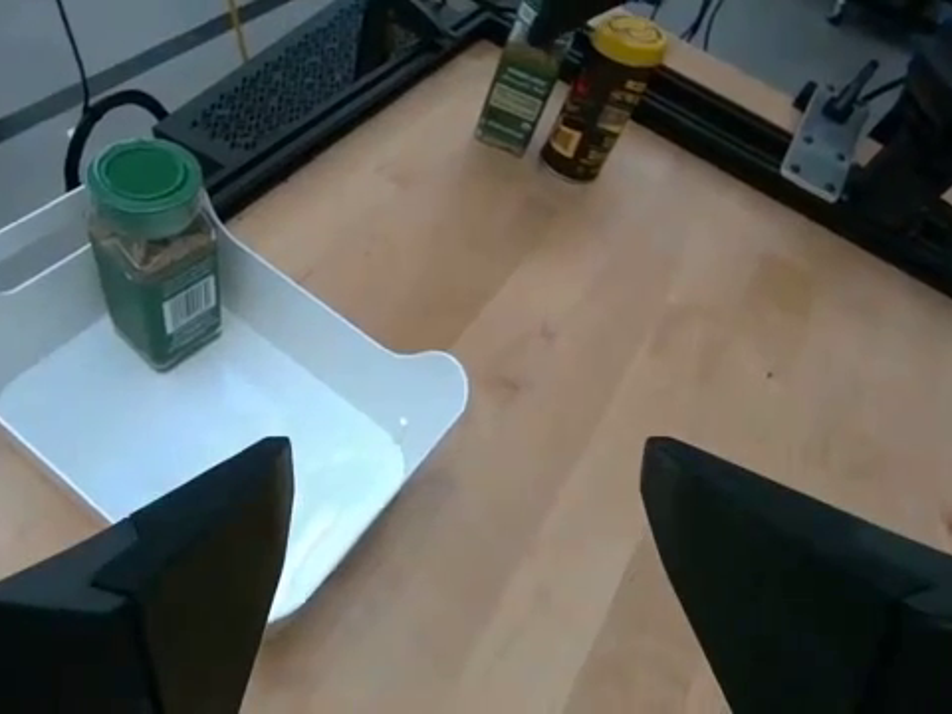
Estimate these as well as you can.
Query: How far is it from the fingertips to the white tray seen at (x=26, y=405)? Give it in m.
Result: 0.27
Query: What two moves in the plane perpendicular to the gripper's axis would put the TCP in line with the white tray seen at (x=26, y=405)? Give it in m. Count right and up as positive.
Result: -0.19, -0.07
